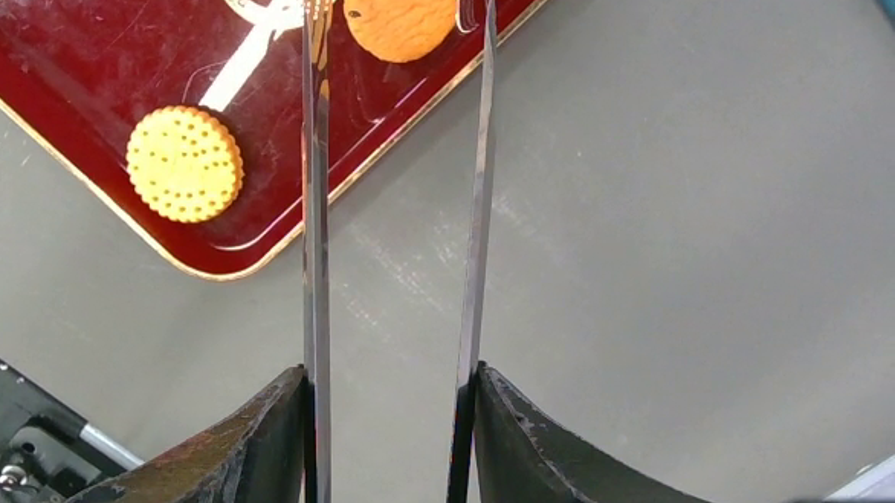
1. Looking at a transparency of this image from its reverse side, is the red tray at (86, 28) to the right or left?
right
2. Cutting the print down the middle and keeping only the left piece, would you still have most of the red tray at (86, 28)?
yes
